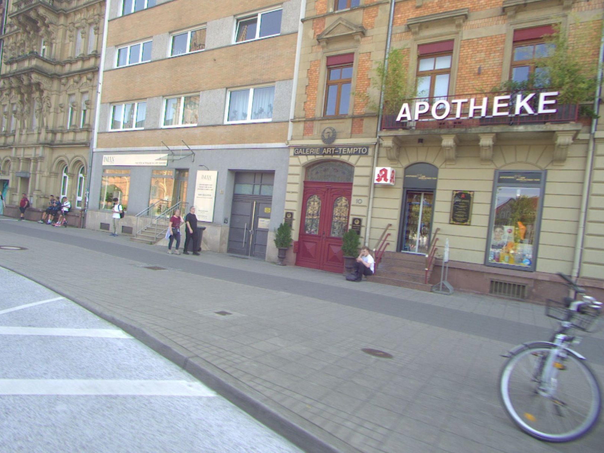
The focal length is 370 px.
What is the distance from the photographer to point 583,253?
987 cm

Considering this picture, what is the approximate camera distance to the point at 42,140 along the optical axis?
23.7m

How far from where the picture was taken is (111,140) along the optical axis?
2061 cm

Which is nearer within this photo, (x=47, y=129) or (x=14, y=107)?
(x=47, y=129)

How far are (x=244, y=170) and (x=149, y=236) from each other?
508 cm

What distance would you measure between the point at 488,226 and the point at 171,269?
30.2 feet

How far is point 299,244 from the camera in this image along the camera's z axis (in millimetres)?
14448

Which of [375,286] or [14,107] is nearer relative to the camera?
[375,286]

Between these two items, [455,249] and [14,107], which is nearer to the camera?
[455,249]

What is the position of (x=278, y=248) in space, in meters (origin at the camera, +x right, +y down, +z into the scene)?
(-0.90, 0.81, 14.00)

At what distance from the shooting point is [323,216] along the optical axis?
46.0 feet

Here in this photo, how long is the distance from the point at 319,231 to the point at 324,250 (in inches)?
27.8

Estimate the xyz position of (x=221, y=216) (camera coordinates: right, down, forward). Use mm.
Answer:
(-3541, -407, 16344)

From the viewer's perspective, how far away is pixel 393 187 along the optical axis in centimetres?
1253

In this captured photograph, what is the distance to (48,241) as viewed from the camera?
1311 cm

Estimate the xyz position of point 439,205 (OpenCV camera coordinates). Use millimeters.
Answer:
(4304, -644, 11796)

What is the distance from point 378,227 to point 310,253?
113 inches

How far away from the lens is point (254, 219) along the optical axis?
52.7 ft

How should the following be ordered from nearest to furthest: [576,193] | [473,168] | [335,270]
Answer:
[576,193] < [473,168] < [335,270]

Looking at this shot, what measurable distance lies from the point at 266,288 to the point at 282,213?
21.5 ft

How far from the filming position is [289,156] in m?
14.5

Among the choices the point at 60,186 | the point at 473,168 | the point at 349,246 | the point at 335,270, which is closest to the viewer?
the point at 473,168

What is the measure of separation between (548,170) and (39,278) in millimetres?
12384
